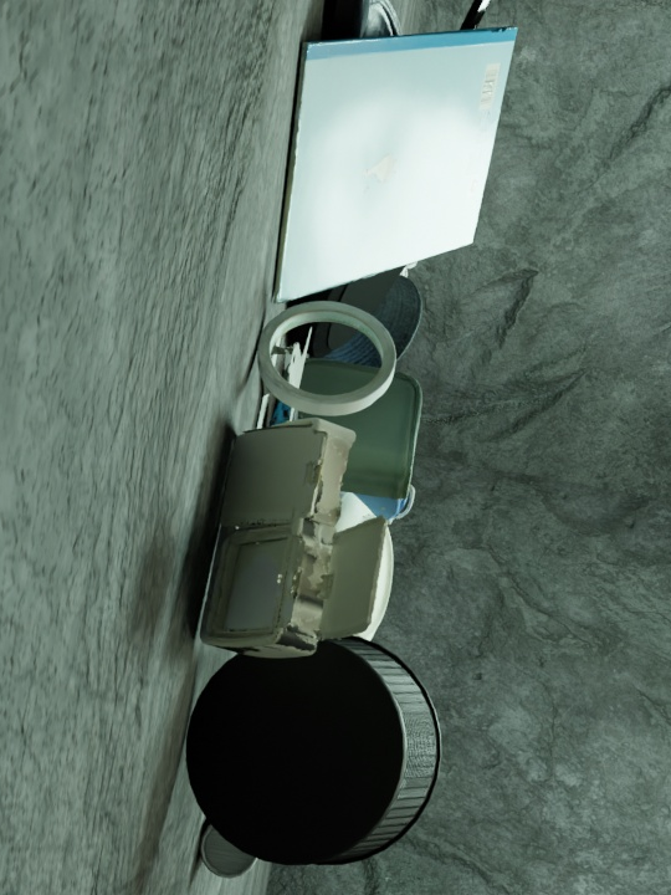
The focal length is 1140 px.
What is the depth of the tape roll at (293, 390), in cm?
76.5
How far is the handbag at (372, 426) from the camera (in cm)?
97.2
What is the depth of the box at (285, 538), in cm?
66.6
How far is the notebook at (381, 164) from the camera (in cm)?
84.8
